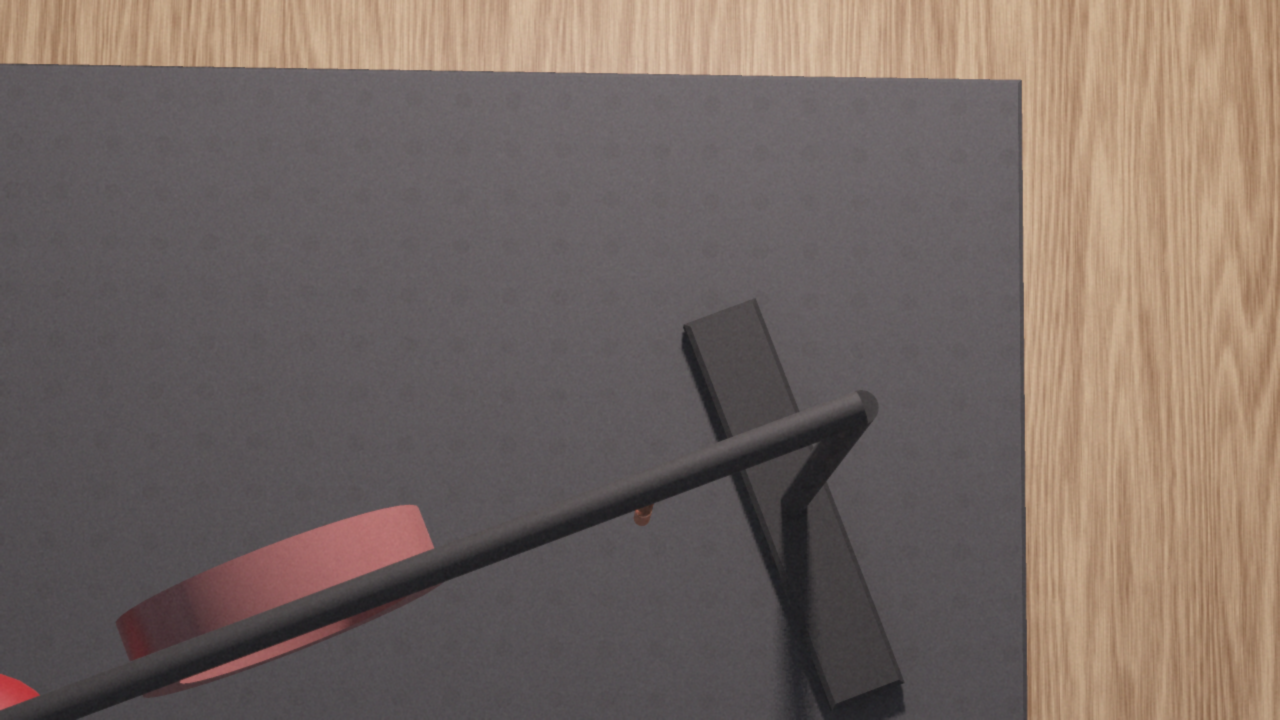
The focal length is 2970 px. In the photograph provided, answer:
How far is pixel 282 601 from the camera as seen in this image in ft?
2.869

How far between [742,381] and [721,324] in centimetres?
2.4

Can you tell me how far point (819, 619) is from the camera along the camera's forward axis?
3.734 ft

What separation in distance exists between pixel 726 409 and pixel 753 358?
2.3 cm

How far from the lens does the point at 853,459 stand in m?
1.160

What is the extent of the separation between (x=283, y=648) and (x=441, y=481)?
20.5 centimetres

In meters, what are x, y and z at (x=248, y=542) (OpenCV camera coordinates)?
(-0.152, 0.071, 1.150)

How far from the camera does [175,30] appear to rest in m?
1.812

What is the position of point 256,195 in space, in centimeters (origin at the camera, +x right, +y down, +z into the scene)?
(-15.1, -6.5, 117.0)

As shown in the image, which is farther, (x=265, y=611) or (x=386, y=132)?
(x=386, y=132)

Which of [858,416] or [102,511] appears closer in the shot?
[858,416]

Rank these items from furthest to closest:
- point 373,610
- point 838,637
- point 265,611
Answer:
point 838,637, point 373,610, point 265,611

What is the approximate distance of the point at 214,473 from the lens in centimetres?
115.3

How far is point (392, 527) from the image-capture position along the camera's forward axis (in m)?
0.900

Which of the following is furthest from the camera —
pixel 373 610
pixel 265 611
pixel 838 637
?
pixel 838 637

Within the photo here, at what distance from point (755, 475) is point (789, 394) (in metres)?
0.034

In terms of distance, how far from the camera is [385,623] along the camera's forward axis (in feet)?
3.761

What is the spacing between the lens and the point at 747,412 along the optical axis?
1.150m

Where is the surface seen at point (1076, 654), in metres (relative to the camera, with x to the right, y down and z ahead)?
(0.260, 0.176, 1.767)

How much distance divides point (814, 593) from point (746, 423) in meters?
0.071

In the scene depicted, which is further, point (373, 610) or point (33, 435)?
point (33, 435)

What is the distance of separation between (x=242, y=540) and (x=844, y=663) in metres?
0.237

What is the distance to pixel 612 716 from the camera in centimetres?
114.3
